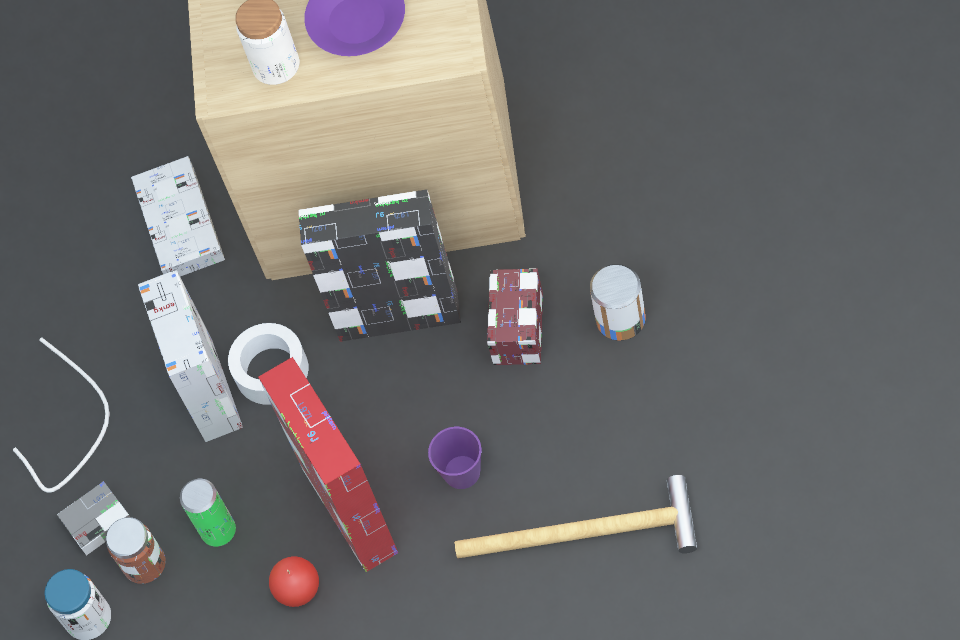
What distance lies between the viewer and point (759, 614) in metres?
3.385

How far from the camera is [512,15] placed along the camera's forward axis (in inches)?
153.64

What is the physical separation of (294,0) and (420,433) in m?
0.663

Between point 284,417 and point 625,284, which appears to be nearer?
point 284,417

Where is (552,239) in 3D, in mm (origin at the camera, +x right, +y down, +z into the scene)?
(110, -123, 3703)

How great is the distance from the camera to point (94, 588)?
3.434m

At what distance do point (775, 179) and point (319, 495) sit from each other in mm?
846

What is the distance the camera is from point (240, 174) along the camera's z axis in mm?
3459

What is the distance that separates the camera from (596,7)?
153.09 inches

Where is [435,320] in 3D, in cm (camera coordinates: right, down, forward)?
(-6.7, 0.1, 364.2)

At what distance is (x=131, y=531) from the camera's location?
3449 millimetres

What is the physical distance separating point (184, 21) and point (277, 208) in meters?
0.572

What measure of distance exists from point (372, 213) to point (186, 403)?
0.394 m

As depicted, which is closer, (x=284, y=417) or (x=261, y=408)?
(x=284, y=417)

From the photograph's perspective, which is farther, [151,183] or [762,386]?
[151,183]

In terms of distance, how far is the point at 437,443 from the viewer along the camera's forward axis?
350.2 centimetres

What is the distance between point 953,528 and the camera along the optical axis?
340.6cm

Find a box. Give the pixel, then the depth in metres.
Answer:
[515, 317], 3.563 metres
